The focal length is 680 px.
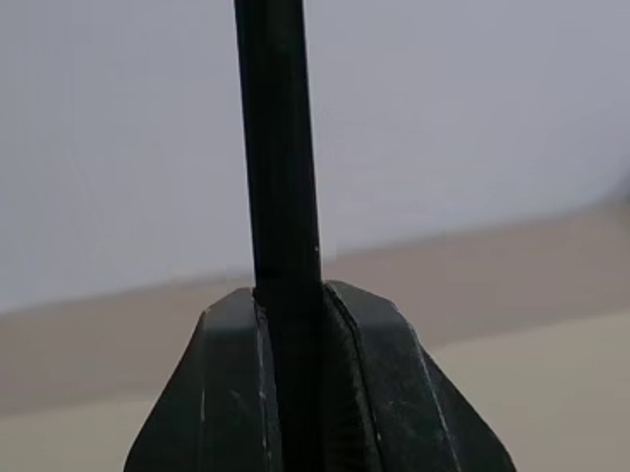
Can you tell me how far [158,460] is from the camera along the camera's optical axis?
6.3cm

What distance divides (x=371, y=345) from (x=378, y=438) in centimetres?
1.5

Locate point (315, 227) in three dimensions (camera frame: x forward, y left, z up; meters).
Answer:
(0.098, 0.000, 0.001)

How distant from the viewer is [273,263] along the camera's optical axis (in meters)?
0.10

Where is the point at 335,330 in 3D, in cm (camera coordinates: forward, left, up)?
(8.6, -0.2, -1.2)

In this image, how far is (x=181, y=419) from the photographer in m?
0.07

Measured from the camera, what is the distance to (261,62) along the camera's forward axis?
94 millimetres

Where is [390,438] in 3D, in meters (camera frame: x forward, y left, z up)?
(0.066, -0.007, -0.019)

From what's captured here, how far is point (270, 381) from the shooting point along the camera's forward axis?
2.91 inches

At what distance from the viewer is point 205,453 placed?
63mm

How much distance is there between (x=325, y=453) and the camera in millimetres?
89

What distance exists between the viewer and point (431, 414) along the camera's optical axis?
2.74 inches

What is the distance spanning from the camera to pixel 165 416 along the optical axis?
2.69 inches
